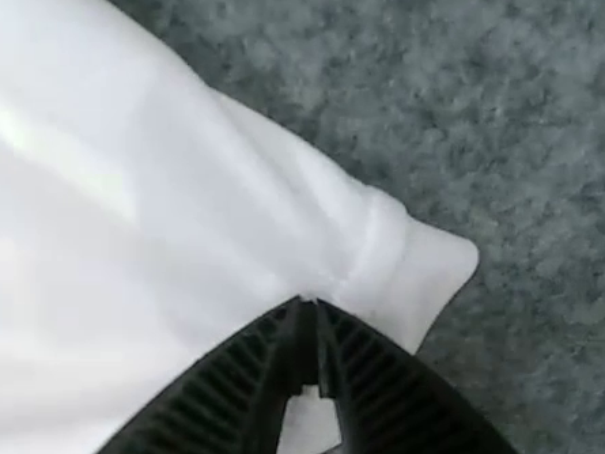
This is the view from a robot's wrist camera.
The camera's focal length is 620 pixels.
1. Give me the depth of the surface at column 325, row 264. Reply in plain English.
It's 0.117 m away.
2. How far is the surface at column 573, row 112 from me, looking through this camera? Reply in plain English.
0.109 m from the camera.
3. Find the real distance, not the image one, between the surface at column 420, row 314 and the surface at column 139, row 301. Reply in plain English.
That's roughly 0.055 m.
4. The surface at column 552, row 362 vs the surface at column 16, row 52, which is nearer the lens? Reply in plain English.
It looks like the surface at column 16, row 52 is nearer.
5. What distance separates the surface at column 420, row 314 from the camera? Reply in plain English.
The camera is 0.121 m from the surface at column 420, row 314.
6. The surface at column 573, row 112 from the surface at column 325, row 264, distance? Reply in plain English.
Straight line: 0.052 m.
7. How far is the surface at column 139, row 301 from me, looking through this camera? Reply in plain English.
Roughly 0.119 m from the viewpoint.
8. How far apart are the surface at column 16, row 52 and the surface at column 331, row 108 in real space, point to point? Reply in plain English.
0.052 m or so.
